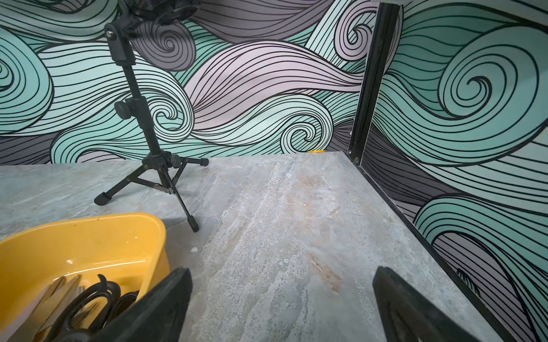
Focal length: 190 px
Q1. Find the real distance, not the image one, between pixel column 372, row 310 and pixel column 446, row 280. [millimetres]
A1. Best guess: 113 millimetres.

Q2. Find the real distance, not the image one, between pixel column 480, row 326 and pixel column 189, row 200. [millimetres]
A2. Best guess: 400 millimetres.

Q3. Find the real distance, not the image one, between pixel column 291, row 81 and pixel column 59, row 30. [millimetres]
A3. Best guess: 454 millimetres.

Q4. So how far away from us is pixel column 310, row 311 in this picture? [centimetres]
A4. Roughly 20.2 centimetres from the viewpoint.

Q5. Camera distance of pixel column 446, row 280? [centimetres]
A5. Roughly 23.8 centimetres.

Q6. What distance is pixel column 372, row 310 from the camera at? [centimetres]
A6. About 20.5 centimetres.

